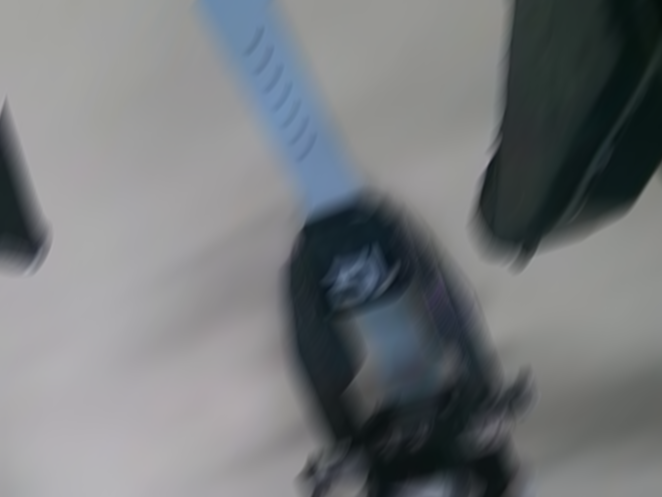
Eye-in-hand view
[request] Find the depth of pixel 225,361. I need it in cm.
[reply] 26.2cm
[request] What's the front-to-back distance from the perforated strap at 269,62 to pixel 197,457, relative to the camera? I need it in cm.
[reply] 8.4cm
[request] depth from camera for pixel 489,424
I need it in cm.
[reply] 22.7cm
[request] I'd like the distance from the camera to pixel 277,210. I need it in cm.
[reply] 23.0cm
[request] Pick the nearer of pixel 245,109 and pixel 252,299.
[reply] Pixel 245,109
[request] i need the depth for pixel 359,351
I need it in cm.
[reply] 26.4cm
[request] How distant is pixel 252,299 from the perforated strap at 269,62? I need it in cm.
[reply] 8.7cm
